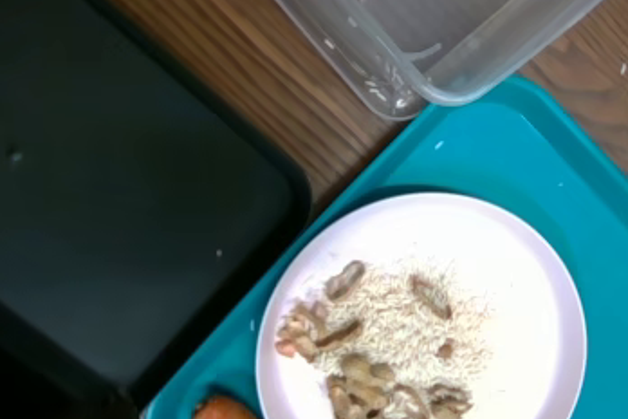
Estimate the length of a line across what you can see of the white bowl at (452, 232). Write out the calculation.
Actual span ≈ 18.6 cm
Edge pixels: (257, 355), (585, 355)
Apparent span = 585 - 257 = 328 px
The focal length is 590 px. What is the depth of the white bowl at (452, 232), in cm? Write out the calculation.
Depth = focal length * actual span / apparent span = 590 * 18.6 / 328 = 33.5 cm
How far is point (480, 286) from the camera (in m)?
0.34
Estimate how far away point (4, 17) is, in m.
0.29
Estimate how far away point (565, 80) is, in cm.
34.3
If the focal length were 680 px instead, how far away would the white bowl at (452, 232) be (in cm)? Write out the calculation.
Depth = focal length * actual span / apparent span = 680 * 18.6 / 328 = 38.6 cm
